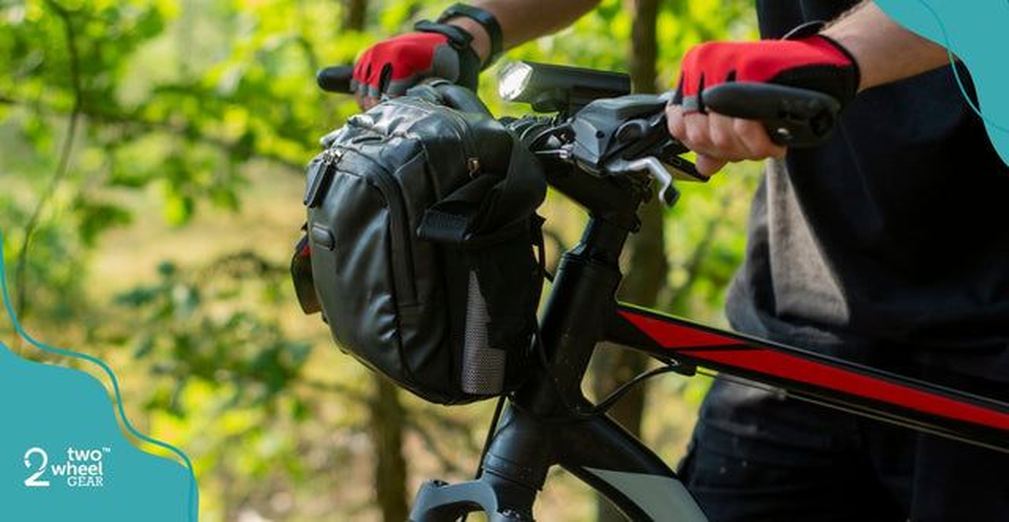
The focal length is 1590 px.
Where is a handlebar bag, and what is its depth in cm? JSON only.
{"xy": [428, 248], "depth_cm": 115.2}
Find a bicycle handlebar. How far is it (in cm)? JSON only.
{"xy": [628, 119], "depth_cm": 117.6}
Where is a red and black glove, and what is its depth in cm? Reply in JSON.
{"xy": [768, 68], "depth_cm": 107.5}
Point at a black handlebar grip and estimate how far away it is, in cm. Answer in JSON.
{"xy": [778, 111], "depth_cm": 105.2}
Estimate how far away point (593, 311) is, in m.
1.291
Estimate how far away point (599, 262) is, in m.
1.278
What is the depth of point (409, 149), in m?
1.149
